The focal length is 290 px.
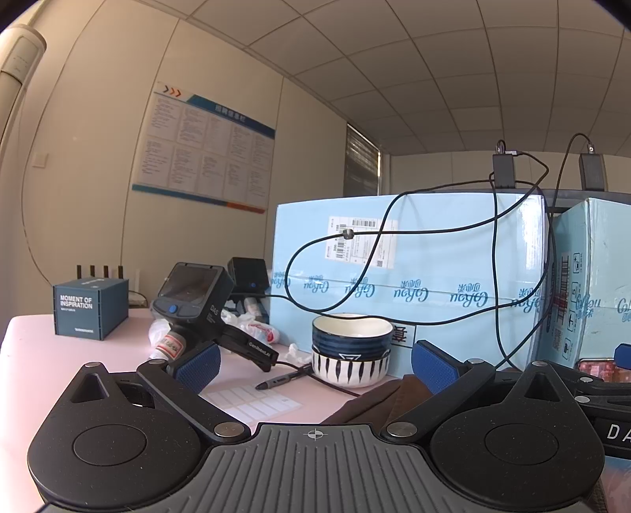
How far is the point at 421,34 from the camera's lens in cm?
152.4

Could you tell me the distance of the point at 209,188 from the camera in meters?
1.877

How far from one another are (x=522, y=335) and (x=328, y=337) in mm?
250

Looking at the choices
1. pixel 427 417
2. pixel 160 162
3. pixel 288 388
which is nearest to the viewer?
pixel 427 417

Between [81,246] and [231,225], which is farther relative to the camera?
[231,225]

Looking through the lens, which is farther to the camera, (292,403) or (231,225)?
(231,225)

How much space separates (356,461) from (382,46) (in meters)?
2.543

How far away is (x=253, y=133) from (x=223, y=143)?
1.073 ft

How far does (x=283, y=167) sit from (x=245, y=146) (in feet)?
1.494

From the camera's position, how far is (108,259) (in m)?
1.354

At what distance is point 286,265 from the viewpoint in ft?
1.788

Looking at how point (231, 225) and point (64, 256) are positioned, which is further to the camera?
point (231, 225)

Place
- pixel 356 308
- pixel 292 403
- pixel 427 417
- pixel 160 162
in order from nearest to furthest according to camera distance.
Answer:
pixel 427 417 < pixel 292 403 < pixel 356 308 < pixel 160 162

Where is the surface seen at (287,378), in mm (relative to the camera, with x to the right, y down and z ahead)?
(-38, 140, 369)

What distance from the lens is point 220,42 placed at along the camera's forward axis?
169.5 centimetres

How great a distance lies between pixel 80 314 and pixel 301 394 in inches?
15.86

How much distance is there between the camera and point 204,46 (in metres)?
1.602

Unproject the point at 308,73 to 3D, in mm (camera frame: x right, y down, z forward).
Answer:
(-72, -1812, 2250)

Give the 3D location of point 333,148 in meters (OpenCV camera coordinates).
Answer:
(0.189, -1.341, 3.025)

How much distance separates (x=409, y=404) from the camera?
0.770 feet

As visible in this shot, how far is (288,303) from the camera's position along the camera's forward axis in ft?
1.763

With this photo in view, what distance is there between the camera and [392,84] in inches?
90.33

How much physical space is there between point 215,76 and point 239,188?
920 mm
